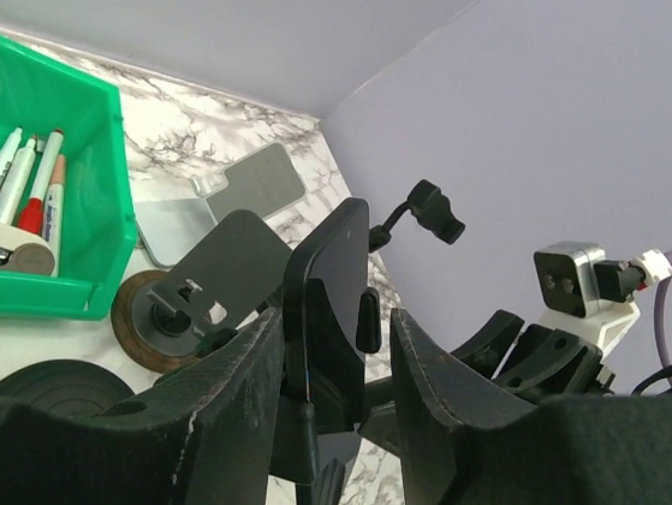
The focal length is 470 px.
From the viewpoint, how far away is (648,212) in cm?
61.4

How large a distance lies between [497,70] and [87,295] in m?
0.638

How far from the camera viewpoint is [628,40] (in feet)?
2.009

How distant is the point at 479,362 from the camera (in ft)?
0.925

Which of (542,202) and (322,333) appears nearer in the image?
(322,333)

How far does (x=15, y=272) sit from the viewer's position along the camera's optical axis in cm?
29.6

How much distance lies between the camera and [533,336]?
0.276 meters

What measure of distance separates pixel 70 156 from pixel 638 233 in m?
0.675

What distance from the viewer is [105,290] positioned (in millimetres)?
334

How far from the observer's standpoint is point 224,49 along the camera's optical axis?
586 mm

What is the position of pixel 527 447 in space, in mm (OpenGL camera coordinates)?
(16, -17, -39)

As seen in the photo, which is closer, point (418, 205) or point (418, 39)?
point (418, 205)

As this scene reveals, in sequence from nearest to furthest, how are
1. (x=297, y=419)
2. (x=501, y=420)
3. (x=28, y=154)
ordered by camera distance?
(x=501, y=420)
(x=297, y=419)
(x=28, y=154)

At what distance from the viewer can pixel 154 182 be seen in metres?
0.481

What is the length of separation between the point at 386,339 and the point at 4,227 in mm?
498

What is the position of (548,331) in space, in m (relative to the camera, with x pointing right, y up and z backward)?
(0.124, -0.046, -0.267)

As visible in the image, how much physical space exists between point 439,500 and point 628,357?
70.8 centimetres

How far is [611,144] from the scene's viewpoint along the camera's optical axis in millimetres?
632

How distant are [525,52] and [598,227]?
0.278 meters

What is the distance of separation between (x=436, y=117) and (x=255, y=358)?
72.4 centimetres

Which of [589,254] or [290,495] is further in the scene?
[290,495]

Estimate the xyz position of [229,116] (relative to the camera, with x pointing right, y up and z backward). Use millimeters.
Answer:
(-143, 182, -639)

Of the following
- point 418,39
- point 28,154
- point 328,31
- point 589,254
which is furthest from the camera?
point 418,39
